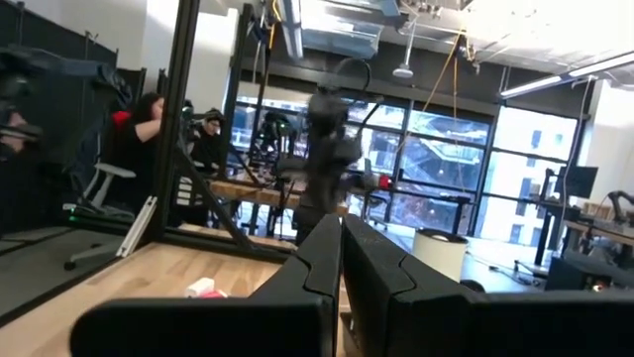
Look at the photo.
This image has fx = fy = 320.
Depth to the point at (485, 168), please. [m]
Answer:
4.52
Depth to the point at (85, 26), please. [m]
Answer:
3.06
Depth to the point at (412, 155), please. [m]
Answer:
4.55
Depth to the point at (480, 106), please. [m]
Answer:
4.45
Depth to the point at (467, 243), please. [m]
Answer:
0.65
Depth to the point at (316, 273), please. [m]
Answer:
0.07
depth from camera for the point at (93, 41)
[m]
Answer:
2.89
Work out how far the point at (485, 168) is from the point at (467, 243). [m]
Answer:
4.40
